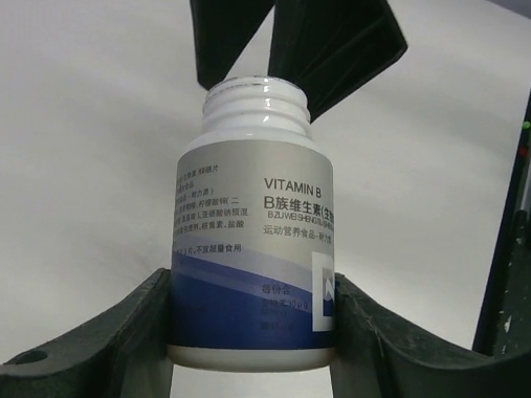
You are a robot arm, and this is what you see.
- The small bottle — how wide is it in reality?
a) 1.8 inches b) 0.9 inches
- a
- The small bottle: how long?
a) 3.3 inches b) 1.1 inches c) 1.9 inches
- a
